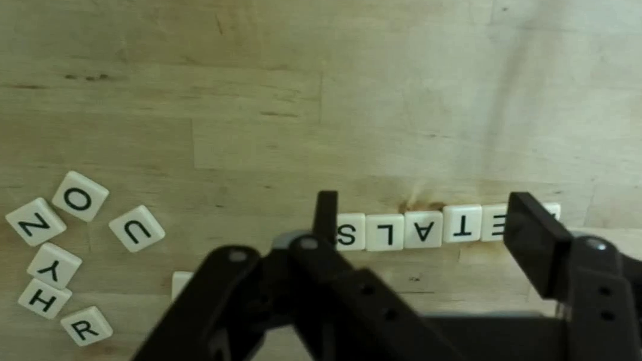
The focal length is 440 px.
Find a desk and give the pixel. If it isn't there, say "n/a".
(254, 85)
Please determine how far apart the point at (144, 139) and the point at (517, 124) are.
The distance is about 16.6cm.
Estimate the camera's range to the point at (621, 290).
That's 9.2cm.
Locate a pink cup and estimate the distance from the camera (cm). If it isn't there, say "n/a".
n/a
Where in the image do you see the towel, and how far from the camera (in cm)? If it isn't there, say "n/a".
n/a
